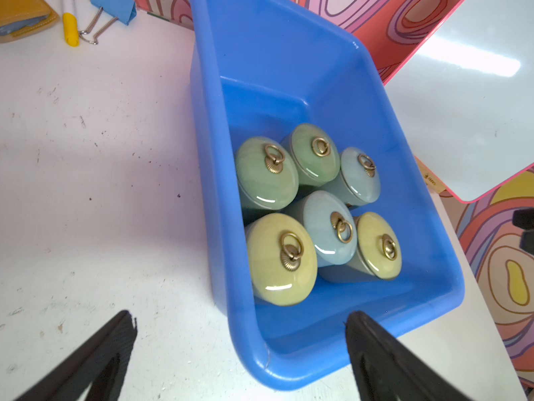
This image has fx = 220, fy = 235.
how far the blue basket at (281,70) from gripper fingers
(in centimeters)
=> 39.2 cm
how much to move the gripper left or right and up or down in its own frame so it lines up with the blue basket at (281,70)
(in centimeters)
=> Right: 7.3 cm and up: 9.6 cm
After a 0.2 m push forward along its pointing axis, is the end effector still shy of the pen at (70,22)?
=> Yes
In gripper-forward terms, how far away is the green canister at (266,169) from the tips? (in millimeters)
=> 152 mm
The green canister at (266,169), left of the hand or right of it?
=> Right
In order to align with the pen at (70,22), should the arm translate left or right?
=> Left
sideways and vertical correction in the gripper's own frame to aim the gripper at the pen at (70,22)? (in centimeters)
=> Left: 20.9 cm and up: 14.3 cm
